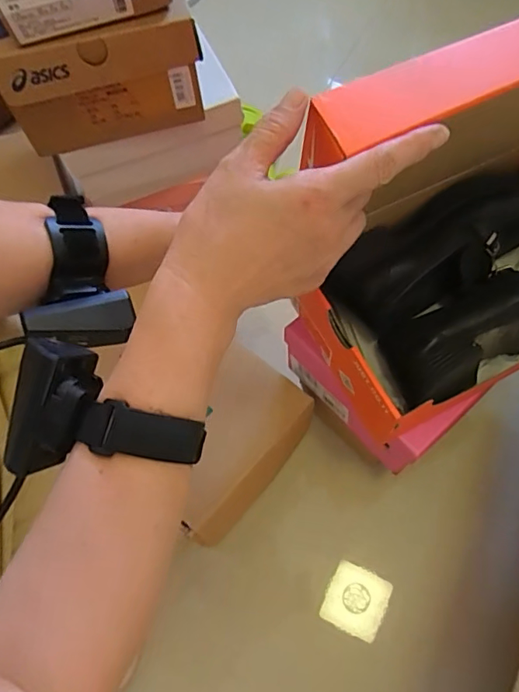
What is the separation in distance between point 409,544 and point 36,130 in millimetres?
866

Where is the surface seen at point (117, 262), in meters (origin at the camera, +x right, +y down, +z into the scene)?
(-0.100, -0.060, 0.371)

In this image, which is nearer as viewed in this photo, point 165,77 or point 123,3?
point 123,3

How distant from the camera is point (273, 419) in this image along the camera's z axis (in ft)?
1.905

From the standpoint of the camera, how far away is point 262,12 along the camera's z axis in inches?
61.71

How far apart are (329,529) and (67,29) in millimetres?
900

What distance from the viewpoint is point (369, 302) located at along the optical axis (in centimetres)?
47.9

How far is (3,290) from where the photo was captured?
1.065ft

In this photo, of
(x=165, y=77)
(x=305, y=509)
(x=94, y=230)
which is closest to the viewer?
(x=94, y=230)

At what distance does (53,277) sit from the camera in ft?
1.126

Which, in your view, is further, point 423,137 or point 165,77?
point 165,77

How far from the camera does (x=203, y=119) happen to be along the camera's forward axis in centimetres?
56.6

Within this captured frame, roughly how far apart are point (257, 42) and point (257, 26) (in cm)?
4.2

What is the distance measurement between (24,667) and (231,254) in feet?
0.681

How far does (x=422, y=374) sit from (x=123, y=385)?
29.2cm

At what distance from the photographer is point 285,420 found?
22.77 inches

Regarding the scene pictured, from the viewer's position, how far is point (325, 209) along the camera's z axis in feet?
0.848

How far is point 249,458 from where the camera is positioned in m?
0.567

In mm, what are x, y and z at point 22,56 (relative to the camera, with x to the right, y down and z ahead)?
(-201, -249, 455)

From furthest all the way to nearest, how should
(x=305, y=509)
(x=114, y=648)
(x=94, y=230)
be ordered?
(x=305, y=509)
(x=94, y=230)
(x=114, y=648)

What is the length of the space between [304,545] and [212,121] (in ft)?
2.601

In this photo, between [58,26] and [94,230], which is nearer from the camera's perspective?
[94,230]

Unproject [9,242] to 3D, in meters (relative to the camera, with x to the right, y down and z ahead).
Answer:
(-0.151, -0.063, 0.320)
